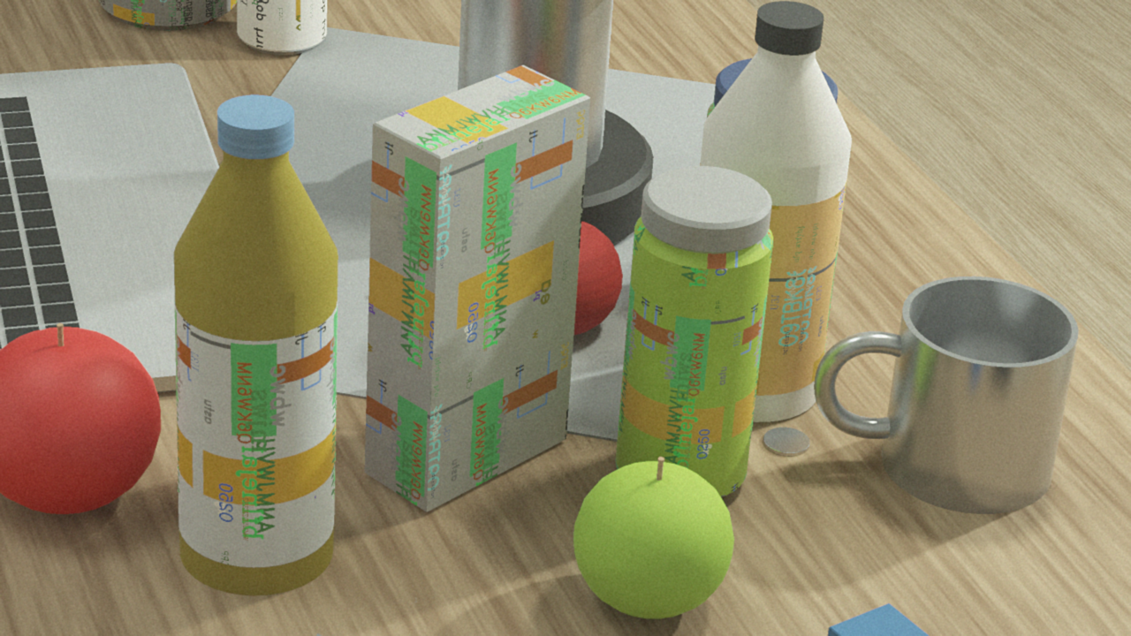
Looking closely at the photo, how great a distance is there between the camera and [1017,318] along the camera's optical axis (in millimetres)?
1230

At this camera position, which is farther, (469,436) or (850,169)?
(850,169)

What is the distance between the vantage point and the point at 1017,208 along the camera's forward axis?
302.7cm

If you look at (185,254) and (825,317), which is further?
(825,317)

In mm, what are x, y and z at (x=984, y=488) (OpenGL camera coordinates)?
(189, -77, -1193)

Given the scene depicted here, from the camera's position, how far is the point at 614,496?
1.095 metres

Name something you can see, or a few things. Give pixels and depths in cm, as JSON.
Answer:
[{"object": "jar", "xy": [695, 323], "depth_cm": 113.4}, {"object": "box", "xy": [473, 283], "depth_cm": 113.1}]

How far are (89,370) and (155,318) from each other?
15.6 centimetres

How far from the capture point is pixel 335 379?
109.7 centimetres

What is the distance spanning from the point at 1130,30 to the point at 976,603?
2.452 metres

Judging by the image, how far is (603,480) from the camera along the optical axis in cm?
111.1

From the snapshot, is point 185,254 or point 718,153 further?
point 718,153

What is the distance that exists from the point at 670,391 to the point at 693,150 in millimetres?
361

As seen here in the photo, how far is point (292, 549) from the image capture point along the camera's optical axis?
1.111m

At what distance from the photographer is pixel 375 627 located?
110.3 cm

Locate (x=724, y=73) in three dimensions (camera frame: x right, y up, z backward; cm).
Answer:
(7.8, 12.0, -129.4)

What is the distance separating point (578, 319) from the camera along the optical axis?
50.60 inches

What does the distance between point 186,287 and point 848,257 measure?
0.458 meters
